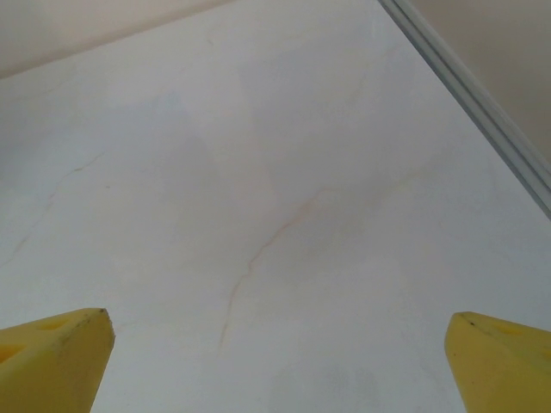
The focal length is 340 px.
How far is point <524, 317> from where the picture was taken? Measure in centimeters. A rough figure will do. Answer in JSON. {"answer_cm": 27}
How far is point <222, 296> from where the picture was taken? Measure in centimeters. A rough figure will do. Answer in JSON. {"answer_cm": 31}
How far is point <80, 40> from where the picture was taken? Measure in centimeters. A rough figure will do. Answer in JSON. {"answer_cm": 51}
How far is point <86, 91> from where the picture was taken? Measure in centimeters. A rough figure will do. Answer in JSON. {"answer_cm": 47}
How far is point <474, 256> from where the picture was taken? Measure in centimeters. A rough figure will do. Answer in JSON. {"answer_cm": 30}
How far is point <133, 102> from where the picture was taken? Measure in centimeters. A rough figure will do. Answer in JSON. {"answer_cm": 45}
